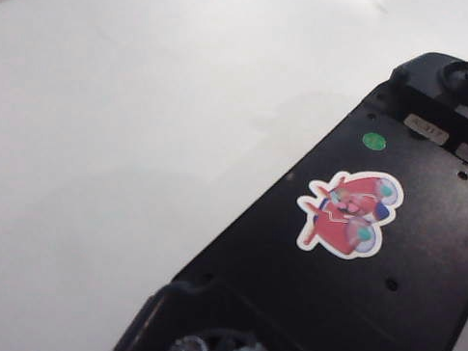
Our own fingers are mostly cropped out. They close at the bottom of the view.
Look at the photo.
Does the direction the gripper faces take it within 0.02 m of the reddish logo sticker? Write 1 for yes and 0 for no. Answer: 0
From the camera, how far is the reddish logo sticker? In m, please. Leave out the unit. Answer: 0.167
